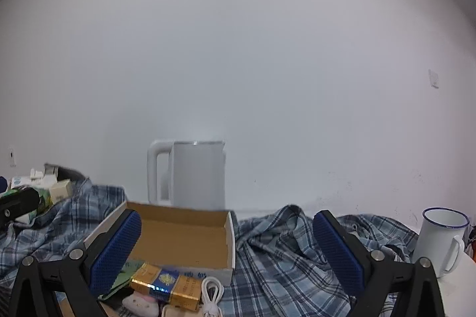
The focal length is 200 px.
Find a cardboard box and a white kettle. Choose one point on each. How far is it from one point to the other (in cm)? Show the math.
Cardboard box: at (194, 243), depth: about 36.1 cm
White kettle: at (196, 185), depth: about 45.8 cm
Gap in the image plane: about 10.0 cm
Depth gap = 45.8 - 36.1 = 9.7 cm
Straight-line distance = sqrt(gap in the image plane^2 + depth gap^2) = sqrt(10.0^2 + 9.7^2) = 13.9 cm
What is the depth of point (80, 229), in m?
0.34
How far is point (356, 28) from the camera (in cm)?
52.9
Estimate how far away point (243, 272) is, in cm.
29.0
